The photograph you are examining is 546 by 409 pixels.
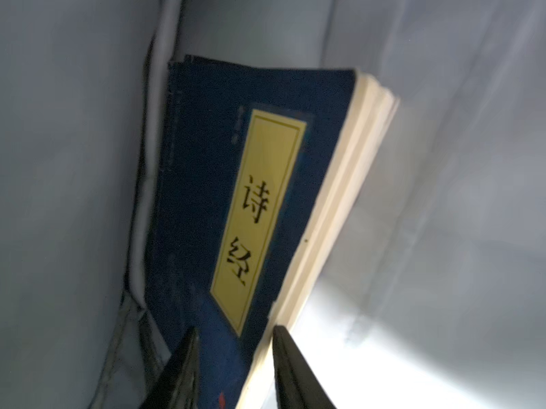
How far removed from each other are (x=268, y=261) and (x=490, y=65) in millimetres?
89

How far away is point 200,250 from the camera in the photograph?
0.129 meters

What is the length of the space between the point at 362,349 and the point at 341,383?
2.4 centimetres

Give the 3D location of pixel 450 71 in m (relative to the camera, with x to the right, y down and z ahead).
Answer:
(0.055, -0.039, 0.082)

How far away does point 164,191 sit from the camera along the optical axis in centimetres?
15.9

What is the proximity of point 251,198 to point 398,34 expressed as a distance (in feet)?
0.255

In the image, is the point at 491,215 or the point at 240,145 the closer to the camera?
the point at 491,215

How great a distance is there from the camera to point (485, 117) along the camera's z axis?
0.079m

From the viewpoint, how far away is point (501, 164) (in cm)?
7.9

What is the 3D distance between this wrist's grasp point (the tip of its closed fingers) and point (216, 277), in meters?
0.034

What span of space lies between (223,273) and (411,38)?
0.117 metres

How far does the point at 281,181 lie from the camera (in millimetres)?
92

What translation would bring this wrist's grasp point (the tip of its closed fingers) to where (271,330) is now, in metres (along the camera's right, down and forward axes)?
(0.015, -0.003, 0.001)

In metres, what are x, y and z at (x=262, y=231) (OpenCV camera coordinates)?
(-0.005, 0.011, 0.098)

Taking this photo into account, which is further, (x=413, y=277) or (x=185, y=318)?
(x=185, y=318)

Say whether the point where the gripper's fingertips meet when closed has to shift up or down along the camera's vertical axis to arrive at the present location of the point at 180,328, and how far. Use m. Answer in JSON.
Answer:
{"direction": "down", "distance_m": 0.026}

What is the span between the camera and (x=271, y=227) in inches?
3.73

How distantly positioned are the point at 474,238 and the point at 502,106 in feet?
0.126

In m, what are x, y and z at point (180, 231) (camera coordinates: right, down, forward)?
(-0.062, 0.017, 0.145)

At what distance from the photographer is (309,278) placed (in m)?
0.097

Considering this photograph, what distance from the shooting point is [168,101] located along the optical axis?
0.498 ft

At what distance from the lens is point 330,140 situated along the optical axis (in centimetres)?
7.8

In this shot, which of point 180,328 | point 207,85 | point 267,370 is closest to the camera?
point 267,370

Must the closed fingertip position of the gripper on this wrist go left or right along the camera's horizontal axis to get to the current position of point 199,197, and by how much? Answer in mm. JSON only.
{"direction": "left", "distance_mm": 27}

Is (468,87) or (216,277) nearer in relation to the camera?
(468,87)

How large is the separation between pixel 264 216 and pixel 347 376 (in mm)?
90

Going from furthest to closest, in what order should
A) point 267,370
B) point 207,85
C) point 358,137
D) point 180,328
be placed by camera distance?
point 180,328 > point 207,85 > point 267,370 > point 358,137
